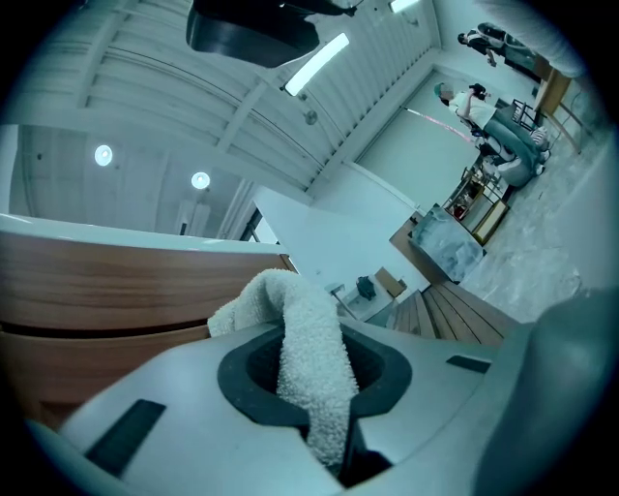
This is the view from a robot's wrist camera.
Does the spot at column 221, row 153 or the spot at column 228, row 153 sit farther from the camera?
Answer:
spot at column 228, row 153
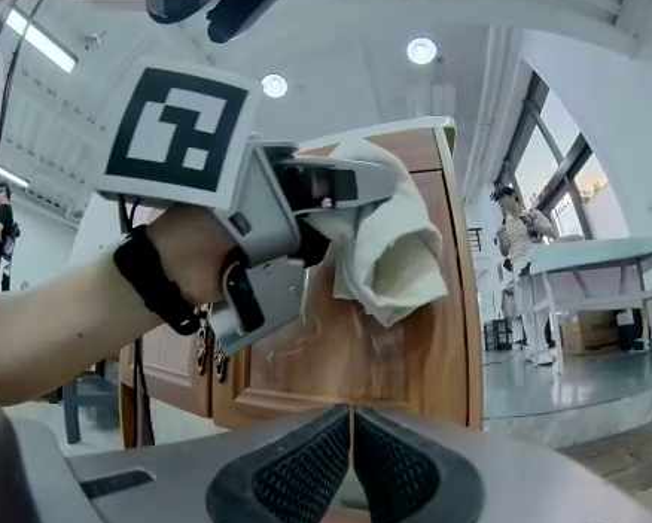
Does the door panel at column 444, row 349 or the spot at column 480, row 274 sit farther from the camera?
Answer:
spot at column 480, row 274
